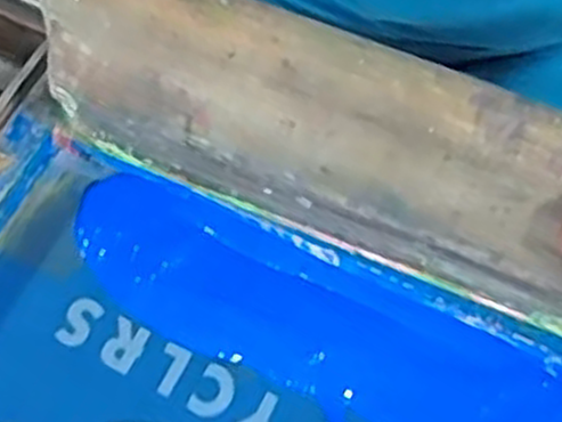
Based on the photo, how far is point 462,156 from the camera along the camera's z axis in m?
0.34

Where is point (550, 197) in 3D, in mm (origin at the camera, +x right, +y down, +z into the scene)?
(97, -5, 339)

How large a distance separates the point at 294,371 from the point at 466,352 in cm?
8.8

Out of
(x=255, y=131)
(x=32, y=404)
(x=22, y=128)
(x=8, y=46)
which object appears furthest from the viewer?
(x=8, y=46)

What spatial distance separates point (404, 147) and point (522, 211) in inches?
2.03

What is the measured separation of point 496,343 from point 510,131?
179mm

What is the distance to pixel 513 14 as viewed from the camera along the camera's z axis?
17.54 inches

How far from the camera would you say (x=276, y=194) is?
41.3cm

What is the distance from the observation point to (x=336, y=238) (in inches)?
16.69

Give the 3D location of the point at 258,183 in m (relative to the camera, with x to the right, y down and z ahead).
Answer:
(-0.011, -0.013, 0.410)

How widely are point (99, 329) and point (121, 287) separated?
25 millimetres

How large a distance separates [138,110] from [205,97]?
36mm

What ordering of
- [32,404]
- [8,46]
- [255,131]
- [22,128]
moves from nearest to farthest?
[255,131]
[32,404]
[22,128]
[8,46]

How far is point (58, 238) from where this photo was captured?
1.623 ft

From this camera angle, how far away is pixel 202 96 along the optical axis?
367 mm

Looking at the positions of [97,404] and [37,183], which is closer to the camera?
[97,404]

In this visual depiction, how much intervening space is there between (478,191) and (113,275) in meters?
0.21

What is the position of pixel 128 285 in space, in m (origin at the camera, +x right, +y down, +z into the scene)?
(-0.082, 0.040, 0.478)

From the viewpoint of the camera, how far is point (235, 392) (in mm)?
461

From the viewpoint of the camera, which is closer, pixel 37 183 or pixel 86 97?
pixel 86 97

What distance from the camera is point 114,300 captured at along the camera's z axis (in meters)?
0.48

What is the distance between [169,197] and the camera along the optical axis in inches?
19.65

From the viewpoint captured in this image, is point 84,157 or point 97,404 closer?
point 97,404
